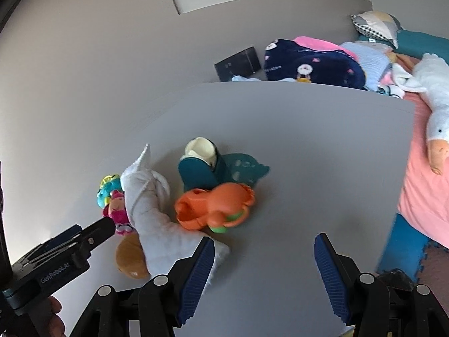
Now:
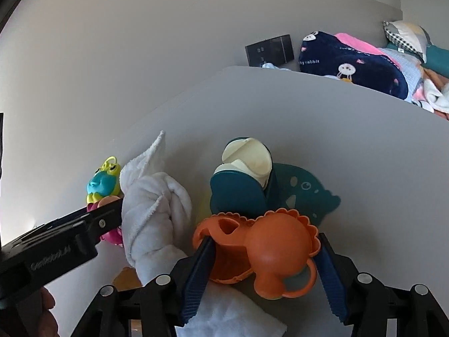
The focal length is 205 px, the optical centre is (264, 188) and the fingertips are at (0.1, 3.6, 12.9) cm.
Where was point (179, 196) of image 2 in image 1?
[160, 182]
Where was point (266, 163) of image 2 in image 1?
[210, 150]
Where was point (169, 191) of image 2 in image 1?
[154, 178]
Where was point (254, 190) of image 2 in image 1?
[204, 167]
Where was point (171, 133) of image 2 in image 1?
[154, 144]
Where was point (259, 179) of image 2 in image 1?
[206, 160]
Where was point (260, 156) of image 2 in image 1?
[206, 146]
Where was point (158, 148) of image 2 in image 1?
[145, 155]
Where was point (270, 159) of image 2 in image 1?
[213, 148]
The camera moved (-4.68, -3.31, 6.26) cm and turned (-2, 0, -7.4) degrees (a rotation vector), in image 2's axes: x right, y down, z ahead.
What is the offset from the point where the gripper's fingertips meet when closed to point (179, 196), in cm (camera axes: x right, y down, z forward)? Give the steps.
Match in image 1: (160, 182)
Lens distortion: too large to triangulate
Depth ~ 13.0 cm
Right of the camera ~ -5.8 cm
Down from the camera ~ 0.6 cm
From the fingertips = (right, down, depth) - fingertips = (-5.8, 0.6, 13.0) - (0.1, 3.6, 12.9) = (-5.9, -3.0, 0.1) cm
Between the fingers? no
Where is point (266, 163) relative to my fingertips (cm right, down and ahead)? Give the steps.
Match in image 1: (210, 150)
Lens distortion: small
Corrected for the turn = (210, 150) rotated by (2, 0, 7.4) degrees = (215, 136)
Disparity in x = 215 - 266 = -51 px
Pixels from centre = 215 - 264 = -49 px
Depth = (focal length * move right - pixels from centre * move ahead) / disparity = (205 * (-4.68) - (-49) * 6.26) / (-51) = (-959.4 - (-306.74)) / (-51) = -652.66 / (-51) = 12.8 cm
Right of the camera = (x - centre x) * depth / focal length = (266 - 264) * 12.8 / 205 = 0.1 cm
Down from the camera = (y - centre y) * depth / focal length = (163 - 188) * 12.8 / 205 = -1.6 cm
From the fingertips = (right, down, depth) - fingertips = (0.1, -1.6, 12.8) - (0.1, 3.6, 12.9) = (0.0, -5.2, -0.1) cm
Between the fingers? no
